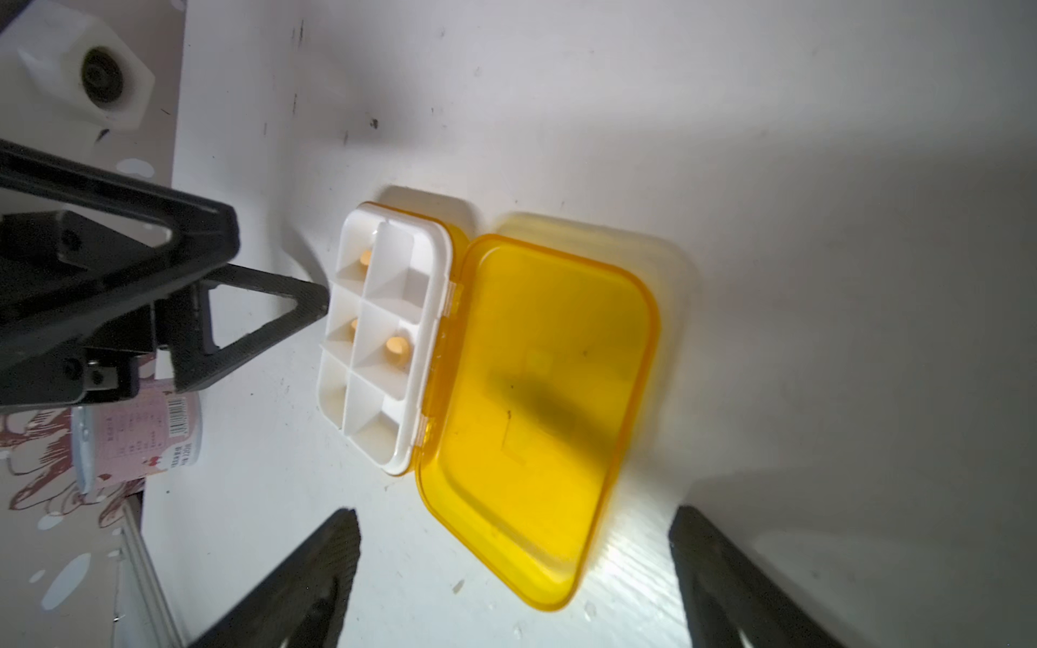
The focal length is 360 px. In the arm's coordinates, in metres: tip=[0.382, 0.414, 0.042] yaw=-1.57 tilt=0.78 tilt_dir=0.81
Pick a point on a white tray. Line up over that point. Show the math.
White tray: pixel (386, 337)
Going straight down, the gripper lands at: (565, 493)
Offset right in the image ≈ -0.075 m
Offset up in the image ≈ 0.046 m
Image right, in the arm's axes = (cos(yaw), sin(yaw)) = (cos(-1.57), sin(-1.57)) = (0.001, -1.000)
Image up, in the arm's axes = (-sin(yaw), cos(yaw)) = (1.000, 0.001)
Move = offset right × image right + offset up × image up = -0.075 × (0.001, -1.000) + 0.046 × (1.000, 0.001) = (0.046, 0.075) m
Goal = tip + move = (0.382, 0.414) + (0.046, 0.075) = (0.428, 0.489) m
Distance to move = √(0.046² + 0.075²) = 0.088 m
Lined up before moving (within 0.02 m)? 0.088 ≥ 0.02, so no
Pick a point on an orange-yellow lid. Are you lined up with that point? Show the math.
Orange-yellow lid: pixel (539, 414)
Going straight down, the gripper lands at: (565, 493)
Offset right in the image ≈ -0.009 m
Offset up in the image ≈ 0.022 m
Image right, in the arm's axes = (cos(yaw), sin(yaw)) = (cos(-1.57), sin(-1.57)) = (0.001, -1.000)
Image up, in the arm's axes = (-sin(yaw), cos(yaw)) = (1.000, 0.001)
Move = offset right × image right + offset up × image up = -0.009 × (0.001, -1.000) + 0.022 × (1.000, 0.001) = (0.022, 0.009) m
Goal = tip + move = (0.382, 0.414) + (0.022, 0.009) = (0.404, 0.423) m
Distance to move = √(0.022² + 0.009²) = 0.024 m
Lined up (within 0.02 m)? 0.024 ≥ 0.02, so no
